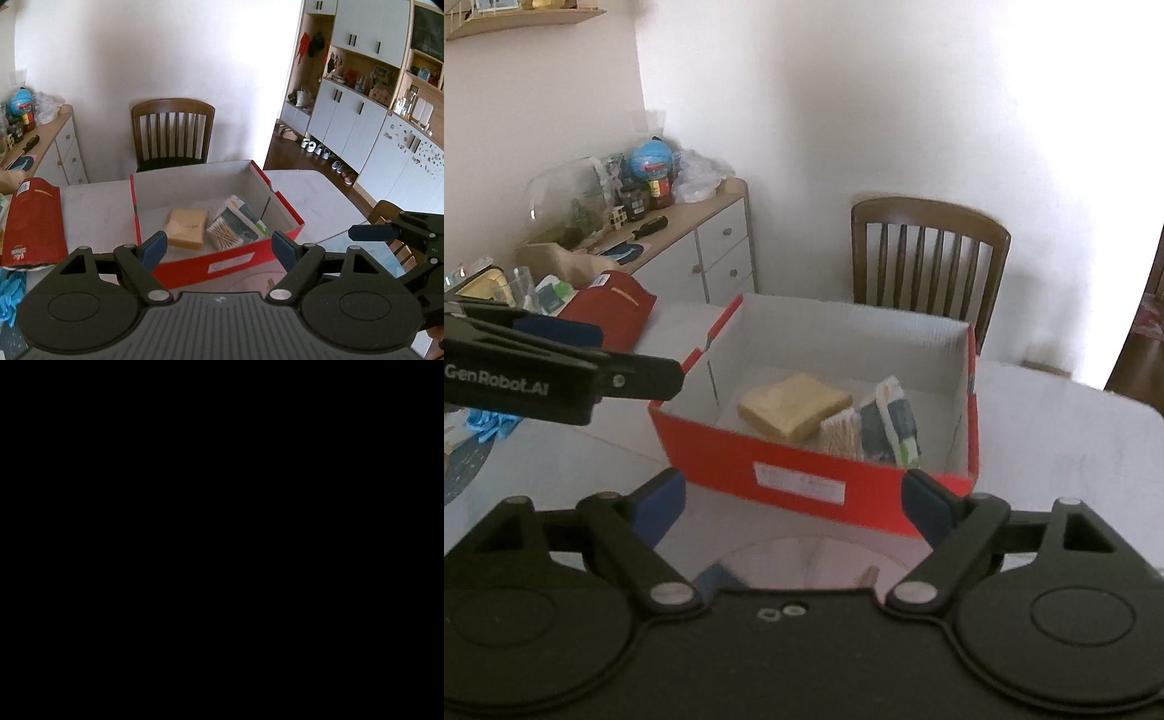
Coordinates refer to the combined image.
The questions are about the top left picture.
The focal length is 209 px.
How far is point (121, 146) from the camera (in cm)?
111.2
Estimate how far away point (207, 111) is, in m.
1.074
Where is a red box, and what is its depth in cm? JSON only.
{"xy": [227, 262], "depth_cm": 31.9}
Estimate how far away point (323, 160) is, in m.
2.468
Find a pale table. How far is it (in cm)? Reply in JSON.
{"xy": [93, 210], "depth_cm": 43.2}
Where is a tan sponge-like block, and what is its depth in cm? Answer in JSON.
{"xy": [187, 227], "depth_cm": 38.5}
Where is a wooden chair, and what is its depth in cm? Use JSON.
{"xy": [171, 132], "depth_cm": 115.9}
